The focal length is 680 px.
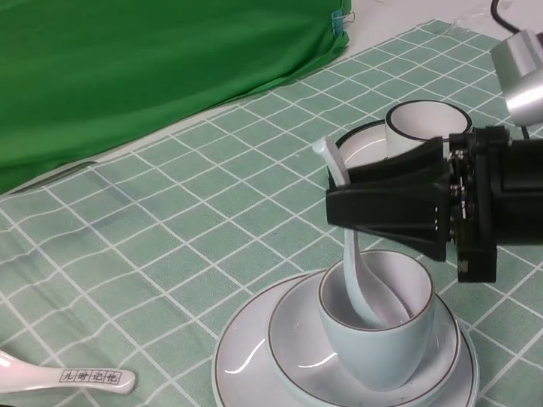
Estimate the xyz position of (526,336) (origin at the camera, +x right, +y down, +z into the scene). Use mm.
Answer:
(192, 101, 500)

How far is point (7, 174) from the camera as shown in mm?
679

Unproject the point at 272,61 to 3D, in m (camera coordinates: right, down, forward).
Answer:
(0.002, -0.180, 0.858)

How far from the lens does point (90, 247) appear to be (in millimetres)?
608

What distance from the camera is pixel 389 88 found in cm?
83.9

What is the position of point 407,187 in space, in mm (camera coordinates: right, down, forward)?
(74, -9, 365)

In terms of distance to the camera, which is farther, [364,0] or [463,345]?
[364,0]

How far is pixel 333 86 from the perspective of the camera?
0.847 m

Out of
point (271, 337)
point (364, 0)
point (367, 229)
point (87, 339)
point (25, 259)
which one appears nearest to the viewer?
point (367, 229)

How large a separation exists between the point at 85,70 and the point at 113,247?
0.199m

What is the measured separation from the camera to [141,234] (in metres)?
0.623

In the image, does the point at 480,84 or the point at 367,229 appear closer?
the point at 367,229

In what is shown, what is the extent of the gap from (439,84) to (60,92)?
1.471 ft

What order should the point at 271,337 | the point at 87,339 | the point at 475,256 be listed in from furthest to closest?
the point at 87,339, the point at 271,337, the point at 475,256

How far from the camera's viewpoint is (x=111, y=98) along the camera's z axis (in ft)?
2.386

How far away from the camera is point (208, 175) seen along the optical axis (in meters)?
0.695

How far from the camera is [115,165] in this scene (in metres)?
0.717

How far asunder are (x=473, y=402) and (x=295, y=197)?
28.4 cm

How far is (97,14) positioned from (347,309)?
1.365 ft

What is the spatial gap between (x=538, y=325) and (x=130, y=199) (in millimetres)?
387

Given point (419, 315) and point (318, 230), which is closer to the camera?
point (419, 315)

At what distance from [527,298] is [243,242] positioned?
0.809ft

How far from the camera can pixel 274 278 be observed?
56.7 centimetres
